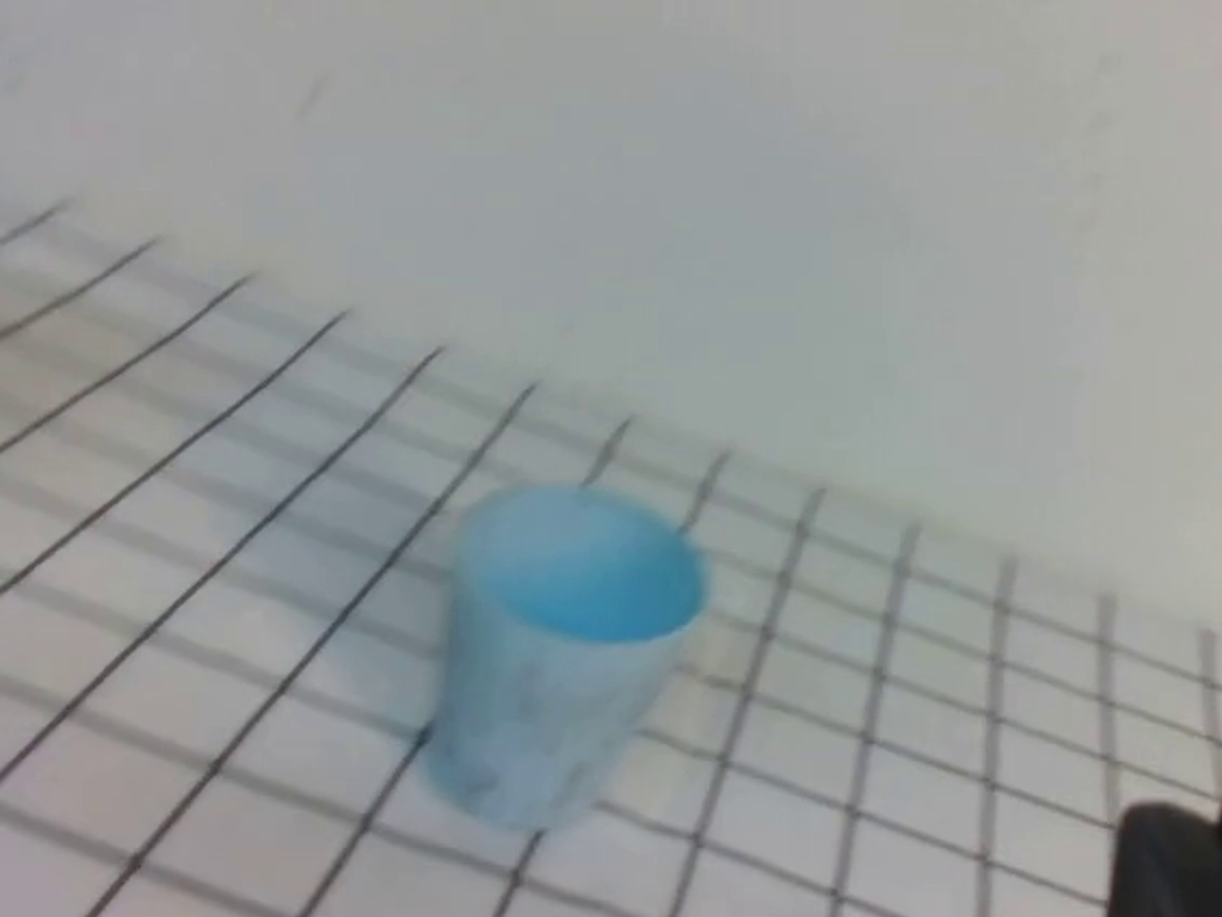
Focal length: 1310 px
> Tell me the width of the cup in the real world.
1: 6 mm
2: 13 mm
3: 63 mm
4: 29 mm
3
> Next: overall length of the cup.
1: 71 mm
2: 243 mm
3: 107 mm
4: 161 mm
3
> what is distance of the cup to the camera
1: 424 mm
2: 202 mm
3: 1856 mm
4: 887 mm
1
